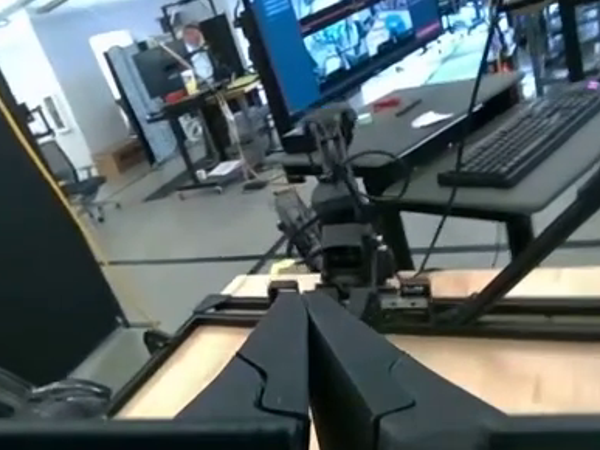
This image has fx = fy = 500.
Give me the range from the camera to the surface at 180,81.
522.0 centimeters.
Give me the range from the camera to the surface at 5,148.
216.8 centimeters.
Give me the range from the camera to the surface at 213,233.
402.9 centimeters.
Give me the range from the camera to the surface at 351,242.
60.7 centimeters.
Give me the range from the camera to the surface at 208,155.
538.1 centimeters.
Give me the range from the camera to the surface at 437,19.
150.2 centimeters.
